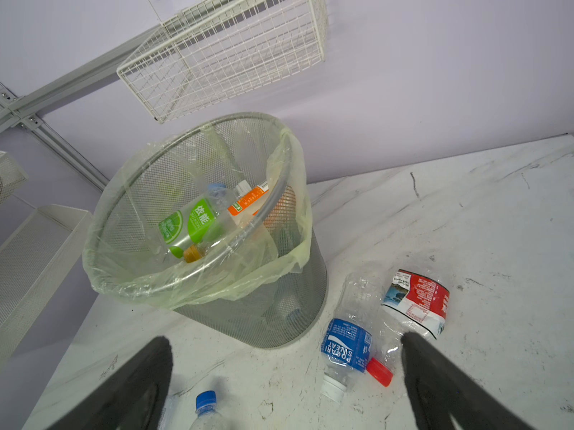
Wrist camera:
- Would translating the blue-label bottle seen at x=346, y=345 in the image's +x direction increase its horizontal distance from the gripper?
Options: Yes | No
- Yes
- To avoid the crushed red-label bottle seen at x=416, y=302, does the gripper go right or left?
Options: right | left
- left
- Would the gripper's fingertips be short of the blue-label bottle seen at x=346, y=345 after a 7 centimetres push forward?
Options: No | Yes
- Yes
